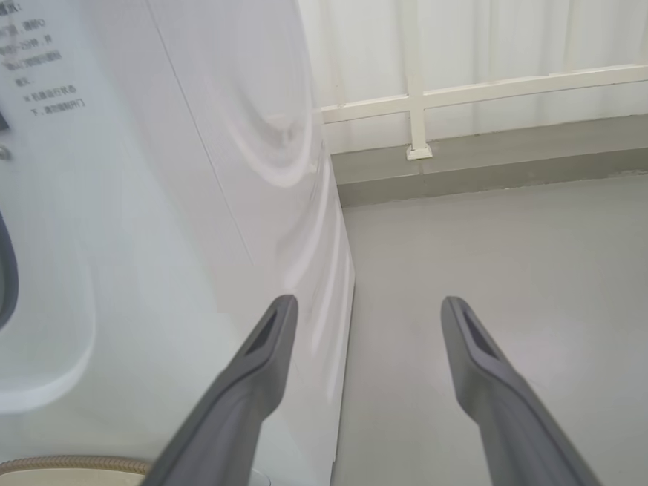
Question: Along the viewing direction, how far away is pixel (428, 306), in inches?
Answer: about 25.0 inches

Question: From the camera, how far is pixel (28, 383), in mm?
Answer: about 342 millimetres

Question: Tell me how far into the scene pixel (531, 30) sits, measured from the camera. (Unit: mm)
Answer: about 807 millimetres

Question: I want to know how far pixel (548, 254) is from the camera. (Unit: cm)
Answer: about 67.4 centimetres

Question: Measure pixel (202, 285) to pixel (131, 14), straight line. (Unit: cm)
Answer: about 14.0 centimetres

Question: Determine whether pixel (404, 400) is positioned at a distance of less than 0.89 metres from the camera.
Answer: yep

